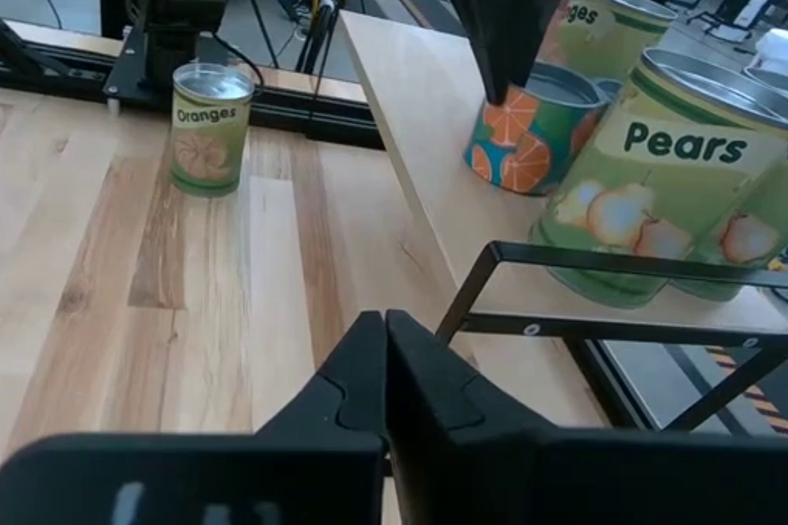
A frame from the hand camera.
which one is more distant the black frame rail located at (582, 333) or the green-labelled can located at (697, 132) the black frame rail
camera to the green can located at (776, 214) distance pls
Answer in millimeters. 225 mm
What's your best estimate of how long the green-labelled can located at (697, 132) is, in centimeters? 9 cm
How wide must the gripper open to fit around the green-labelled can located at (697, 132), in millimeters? 60 mm
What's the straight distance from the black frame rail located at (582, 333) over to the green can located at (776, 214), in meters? 0.10 m
